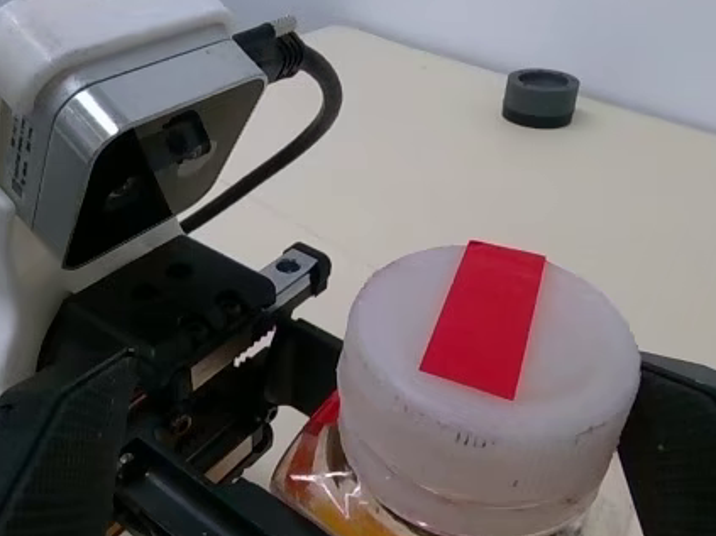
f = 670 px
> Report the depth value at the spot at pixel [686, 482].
7.9 cm.
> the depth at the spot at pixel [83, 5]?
10.9 cm.
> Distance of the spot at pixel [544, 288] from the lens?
10.1 cm.
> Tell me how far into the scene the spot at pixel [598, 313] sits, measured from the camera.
9.7 cm.
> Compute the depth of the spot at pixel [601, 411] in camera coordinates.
8.4 cm.
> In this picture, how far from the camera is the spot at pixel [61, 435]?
6.8 cm.
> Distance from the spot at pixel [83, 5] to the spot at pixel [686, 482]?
11.2 cm.
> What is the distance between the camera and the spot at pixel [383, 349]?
8.9 cm.
